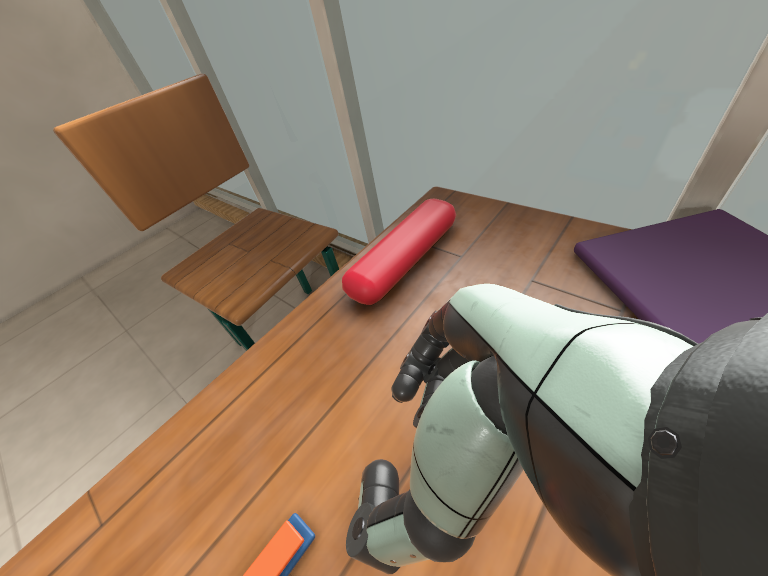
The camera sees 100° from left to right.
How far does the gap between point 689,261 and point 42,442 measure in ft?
6.964

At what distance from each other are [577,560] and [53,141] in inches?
110.00

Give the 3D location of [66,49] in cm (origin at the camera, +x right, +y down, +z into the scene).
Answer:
(-173.1, -130.1, 175.7)

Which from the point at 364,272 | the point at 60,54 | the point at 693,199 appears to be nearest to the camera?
the point at 364,272

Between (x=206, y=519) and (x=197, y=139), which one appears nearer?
(x=206, y=519)

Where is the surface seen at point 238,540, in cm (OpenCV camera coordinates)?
(-14.5, 25.2, 32.1)

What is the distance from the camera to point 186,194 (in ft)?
3.606

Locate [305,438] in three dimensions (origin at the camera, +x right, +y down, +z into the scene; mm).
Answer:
(-93, 178, 382)

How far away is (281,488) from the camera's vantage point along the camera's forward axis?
1.142ft

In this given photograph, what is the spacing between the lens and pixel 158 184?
1.022 m

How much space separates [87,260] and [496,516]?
2.813 m

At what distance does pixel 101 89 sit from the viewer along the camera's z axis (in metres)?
1.915

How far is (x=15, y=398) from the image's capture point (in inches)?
59.24

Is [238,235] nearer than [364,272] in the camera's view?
No

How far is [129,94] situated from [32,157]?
646 mm

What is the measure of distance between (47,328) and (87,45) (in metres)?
1.612

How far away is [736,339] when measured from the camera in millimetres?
46

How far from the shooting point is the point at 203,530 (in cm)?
33.3

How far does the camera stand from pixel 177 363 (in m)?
1.493

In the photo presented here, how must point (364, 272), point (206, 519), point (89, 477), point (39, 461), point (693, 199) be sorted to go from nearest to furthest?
point (206, 519) < point (364, 272) < point (693, 199) < point (89, 477) < point (39, 461)

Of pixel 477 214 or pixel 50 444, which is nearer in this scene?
pixel 477 214

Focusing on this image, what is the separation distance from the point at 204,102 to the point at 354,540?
1.312m

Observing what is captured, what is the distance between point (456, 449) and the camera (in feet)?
0.272
